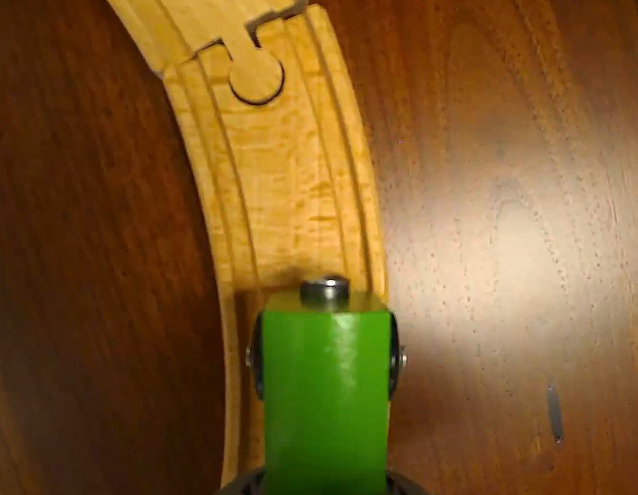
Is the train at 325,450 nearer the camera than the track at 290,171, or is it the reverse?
the train
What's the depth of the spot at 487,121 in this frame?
approx. 5.4 inches
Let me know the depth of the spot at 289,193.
approx. 5.0 inches
